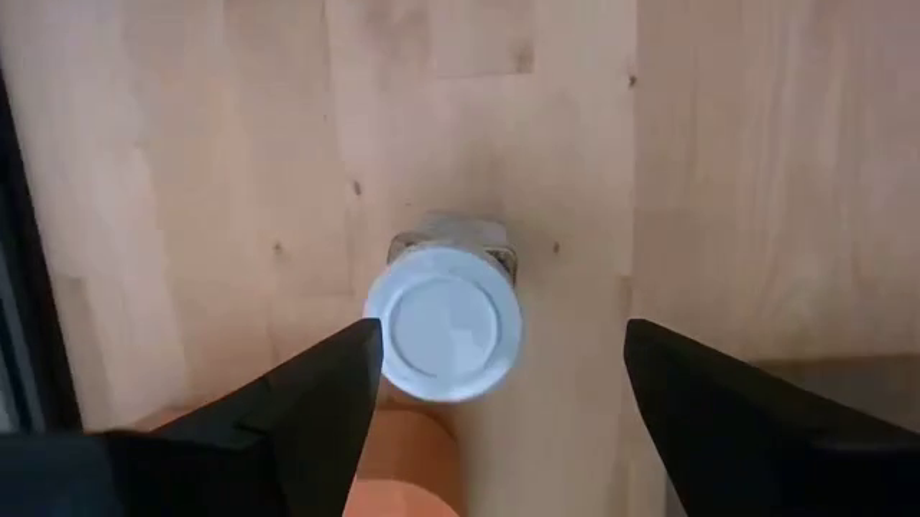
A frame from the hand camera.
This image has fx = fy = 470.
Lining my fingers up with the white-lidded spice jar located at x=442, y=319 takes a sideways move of 1.6 centimetres to the left.
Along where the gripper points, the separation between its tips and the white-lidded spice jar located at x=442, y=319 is 1.8 centimetres.
